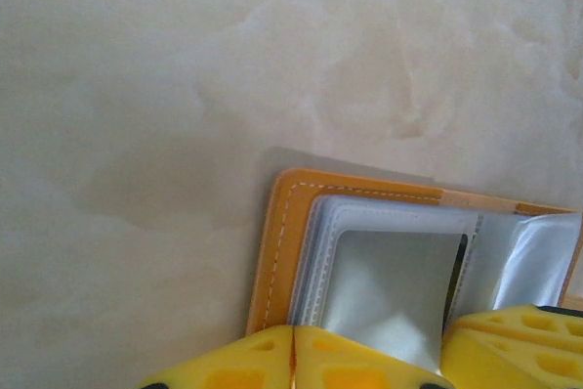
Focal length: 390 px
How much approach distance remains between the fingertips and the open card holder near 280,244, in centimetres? Approximately 0.7 centimetres.
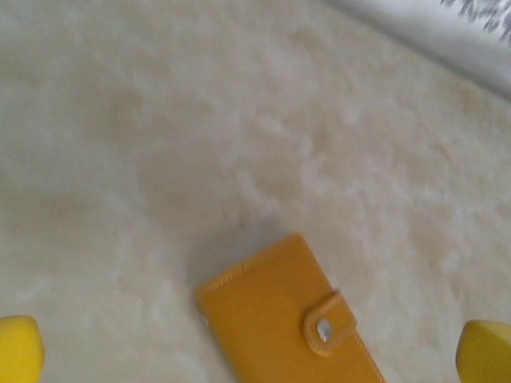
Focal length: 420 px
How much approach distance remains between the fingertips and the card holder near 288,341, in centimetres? Approximately 8.6 centimetres.
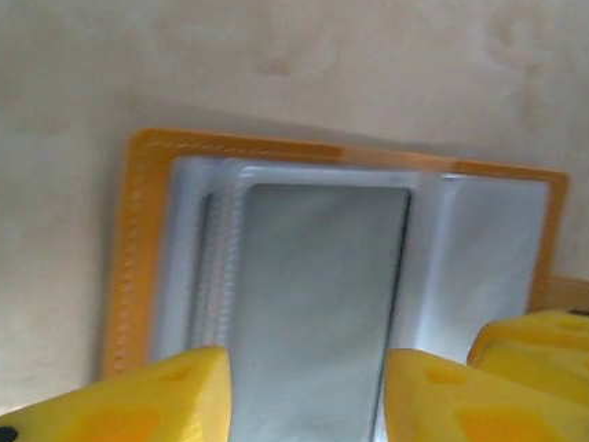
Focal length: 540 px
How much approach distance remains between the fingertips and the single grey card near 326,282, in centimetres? Approximately 4.7 centimetres.
